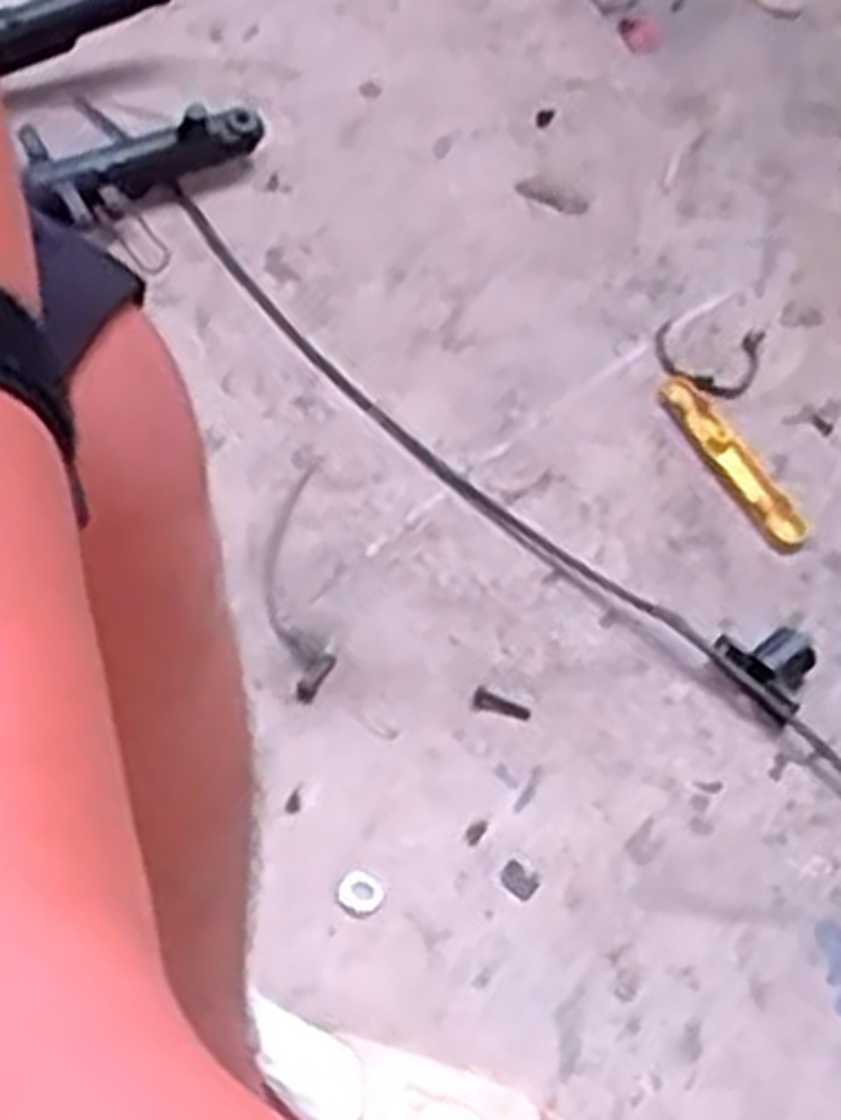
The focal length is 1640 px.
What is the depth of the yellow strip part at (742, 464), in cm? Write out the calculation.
Edges: (665, 377), (800, 548)
Actual size ≈ 13.7 cm
Apparent size = sqrt((800 - 665)^2 + (548 - 377)^2) = 218 px
Depth = focal length * actual size / apparent size = 1640 * 13.7 / 218 = 103.1 cm
